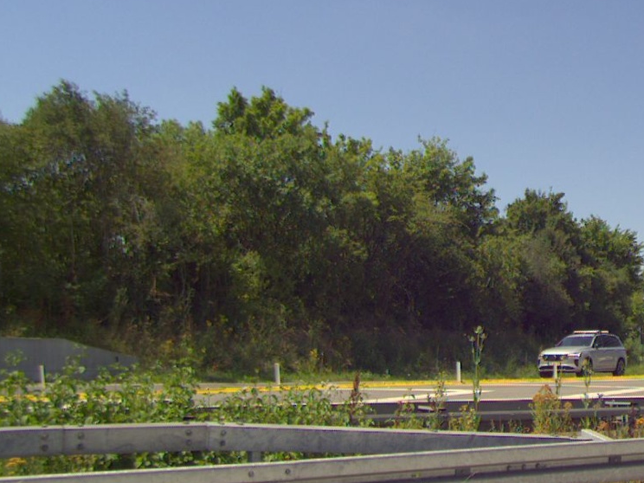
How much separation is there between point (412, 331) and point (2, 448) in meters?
31.7

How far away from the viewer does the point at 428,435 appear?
5817mm

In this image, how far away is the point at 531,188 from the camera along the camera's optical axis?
54.0 metres

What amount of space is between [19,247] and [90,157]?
10.1ft

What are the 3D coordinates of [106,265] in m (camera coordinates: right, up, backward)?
(-6.15, -0.75, -27.26)

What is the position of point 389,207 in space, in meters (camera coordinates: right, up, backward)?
(2.83, 1.37, -35.89)

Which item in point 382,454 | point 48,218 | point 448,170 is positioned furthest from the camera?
point 448,170

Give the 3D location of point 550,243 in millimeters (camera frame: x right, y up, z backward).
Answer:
(13578, 21, -49535)

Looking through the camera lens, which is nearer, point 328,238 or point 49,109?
point 49,109

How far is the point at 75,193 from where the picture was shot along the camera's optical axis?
92.0 feet

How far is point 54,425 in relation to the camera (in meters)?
5.12

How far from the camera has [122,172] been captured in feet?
87.7

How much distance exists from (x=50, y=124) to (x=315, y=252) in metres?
9.40

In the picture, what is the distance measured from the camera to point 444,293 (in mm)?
39684

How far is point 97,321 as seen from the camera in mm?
26027

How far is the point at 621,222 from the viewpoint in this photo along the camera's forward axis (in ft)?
205

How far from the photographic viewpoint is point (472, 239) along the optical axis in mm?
38682

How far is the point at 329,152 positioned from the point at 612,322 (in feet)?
134

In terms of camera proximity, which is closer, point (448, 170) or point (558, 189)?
point (448, 170)

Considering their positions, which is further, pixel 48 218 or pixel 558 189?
pixel 558 189

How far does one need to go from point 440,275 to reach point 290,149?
414 inches

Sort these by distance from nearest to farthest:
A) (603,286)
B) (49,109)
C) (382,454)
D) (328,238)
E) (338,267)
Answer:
(382,454) < (49,109) < (328,238) < (338,267) < (603,286)

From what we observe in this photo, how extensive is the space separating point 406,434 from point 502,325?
37.6 m
